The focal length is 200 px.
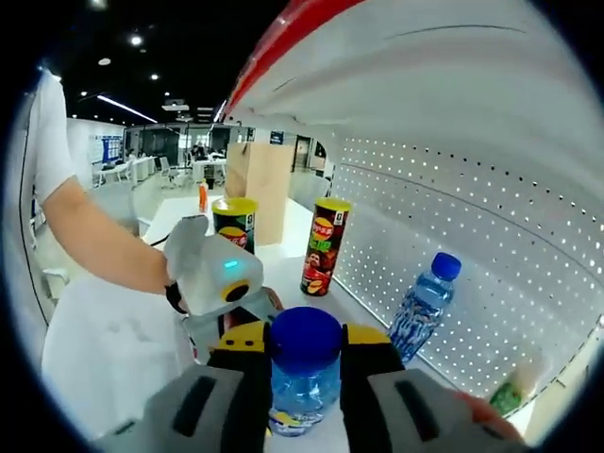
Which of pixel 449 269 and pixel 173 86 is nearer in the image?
pixel 449 269

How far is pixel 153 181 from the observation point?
477.1 cm

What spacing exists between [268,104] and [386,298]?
17.29 inches

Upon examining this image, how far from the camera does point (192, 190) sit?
4583 mm

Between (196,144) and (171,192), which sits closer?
(171,192)

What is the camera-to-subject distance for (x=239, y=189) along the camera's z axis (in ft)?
3.13

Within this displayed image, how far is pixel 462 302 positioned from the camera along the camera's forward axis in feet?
0.77

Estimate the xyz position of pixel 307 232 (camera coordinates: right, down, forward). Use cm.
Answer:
(-2.5, 3.4, 117.8)

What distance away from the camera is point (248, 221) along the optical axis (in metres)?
0.27

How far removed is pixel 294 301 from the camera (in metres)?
0.40

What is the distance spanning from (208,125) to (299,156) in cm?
375.7

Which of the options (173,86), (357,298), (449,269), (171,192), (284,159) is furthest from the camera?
(171,192)

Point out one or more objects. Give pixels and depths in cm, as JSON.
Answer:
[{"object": "brown box", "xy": [260, 184], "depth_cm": 83.3}, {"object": "blue cap", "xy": [305, 338], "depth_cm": 8.6}]

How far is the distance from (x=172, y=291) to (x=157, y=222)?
3.774 feet

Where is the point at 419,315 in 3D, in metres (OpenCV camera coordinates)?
(0.140, 0.115, 0.212)

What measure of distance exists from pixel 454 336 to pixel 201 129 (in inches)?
304.71

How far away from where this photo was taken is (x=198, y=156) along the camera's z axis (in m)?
5.36

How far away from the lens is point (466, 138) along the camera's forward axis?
0.529ft
